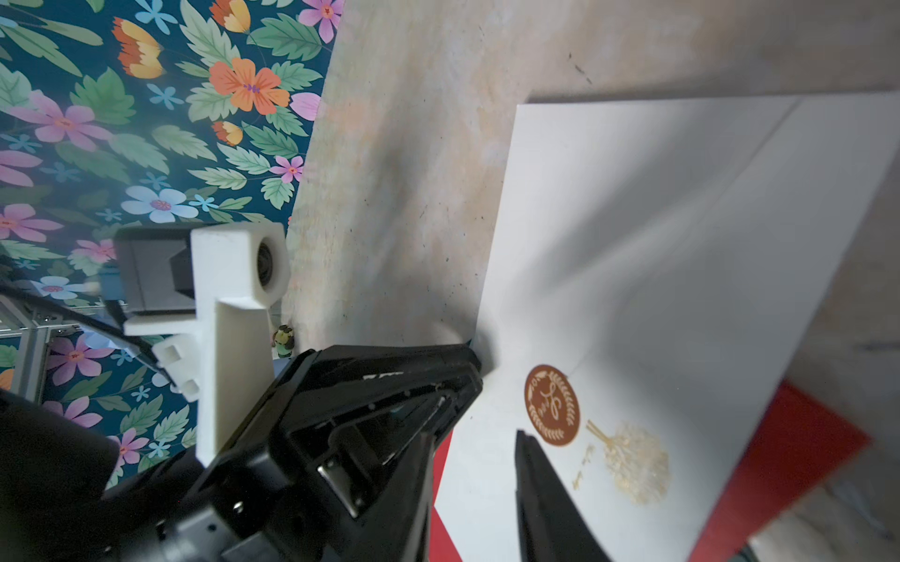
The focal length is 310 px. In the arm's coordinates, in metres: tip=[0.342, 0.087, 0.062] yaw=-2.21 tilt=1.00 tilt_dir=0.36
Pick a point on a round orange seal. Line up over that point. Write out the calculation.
Round orange seal: at (551, 403)
Spot straight below the gripper: (569, 409)
Error right in the image: about -0.009 m
Error up in the image: about 0.000 m
Image right, in the arm's axes = (cos(yaw), sin(yaw)) = (cos(-2.21), sin(-2.21)) = (-0.597, -0.803)
Image up, in the arm's axes = (-sin(yaw), cos(yaw)) = (0.803, -0.597)
Move = error right * image right + error up * image up = -0.009 * (-0.597, -0.803) + 0.000 * (0.803, -0.597) = (0.005, 0.007) m
New position = tip + move = (0.342, 0.087) + (0.005, 0.007) = (0.347, 0.094) m
Length of the move = sqrt(0.005^2 + 0.007^2) = 0.009 m
Lined up before moving (within 0.02 m)? 0.009 < 0.02, so yes
